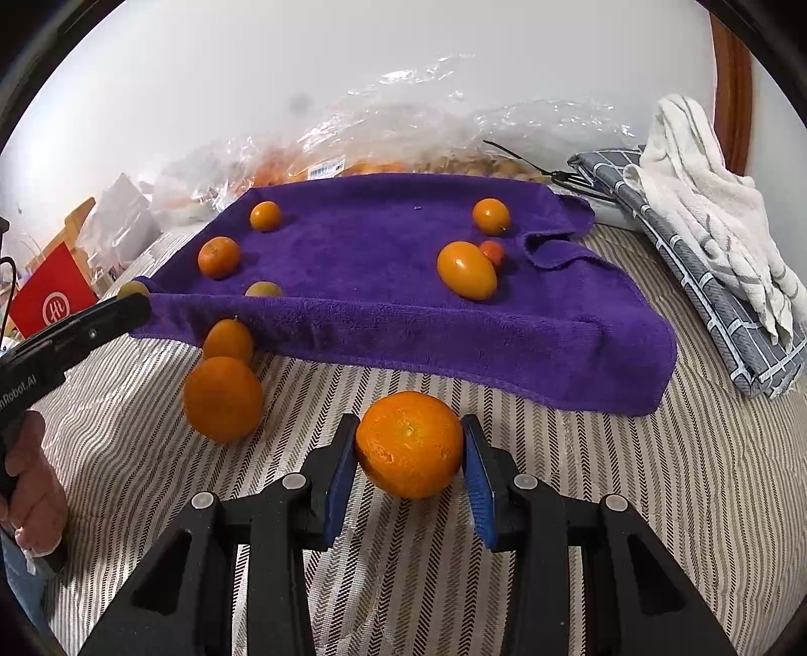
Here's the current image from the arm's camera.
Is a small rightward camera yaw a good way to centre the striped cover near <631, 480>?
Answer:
yes
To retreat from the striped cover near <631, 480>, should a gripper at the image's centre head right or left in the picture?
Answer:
left
